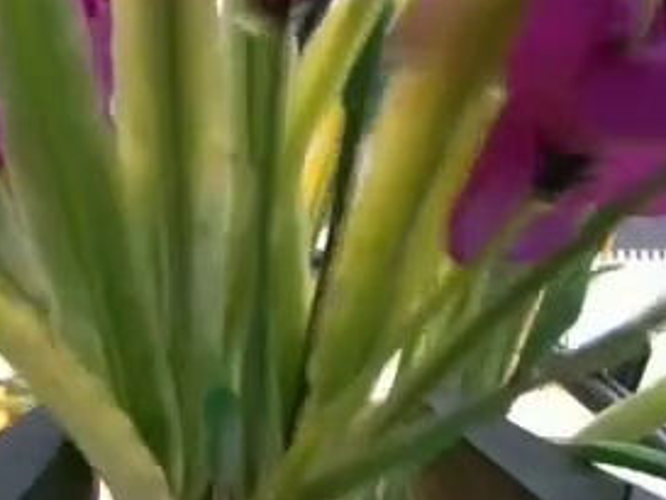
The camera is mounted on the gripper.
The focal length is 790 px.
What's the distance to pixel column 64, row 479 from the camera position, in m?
about 0.078 m
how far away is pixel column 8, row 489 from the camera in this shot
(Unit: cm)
about 6.7 cm
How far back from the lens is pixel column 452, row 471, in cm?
about 9.3 cm
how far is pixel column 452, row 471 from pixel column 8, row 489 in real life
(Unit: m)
about 0.050 m
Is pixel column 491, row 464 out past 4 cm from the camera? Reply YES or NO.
YES
